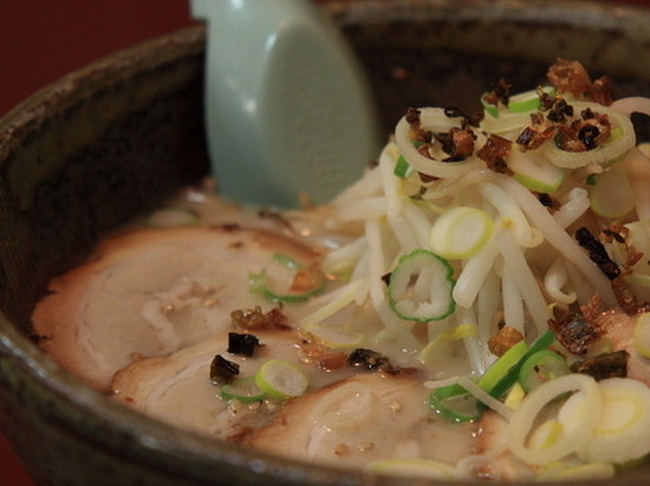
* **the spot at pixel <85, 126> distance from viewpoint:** 392 mm
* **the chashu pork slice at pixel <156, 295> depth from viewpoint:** 371 mm
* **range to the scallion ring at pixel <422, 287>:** 341 mm
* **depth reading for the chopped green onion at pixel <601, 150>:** 336 mm
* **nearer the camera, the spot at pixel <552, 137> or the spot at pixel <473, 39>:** the spot at pixel <552, 137>
